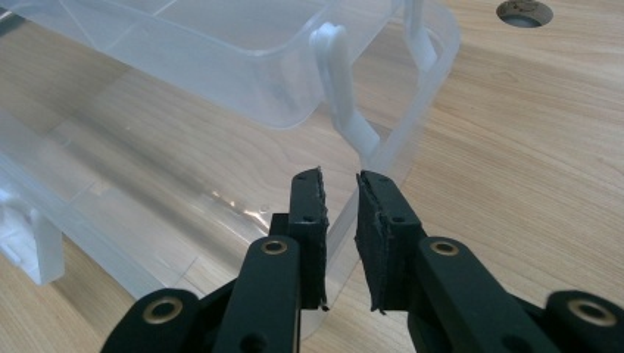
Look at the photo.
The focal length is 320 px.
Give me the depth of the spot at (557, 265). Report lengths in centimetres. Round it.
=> 19
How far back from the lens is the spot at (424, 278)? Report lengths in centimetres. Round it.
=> 7
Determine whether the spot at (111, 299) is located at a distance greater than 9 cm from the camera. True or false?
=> true
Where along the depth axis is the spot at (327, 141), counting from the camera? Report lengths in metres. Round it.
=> 0.26
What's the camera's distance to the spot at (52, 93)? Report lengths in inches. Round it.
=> 13
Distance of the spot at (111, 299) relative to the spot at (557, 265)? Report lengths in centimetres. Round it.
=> 28
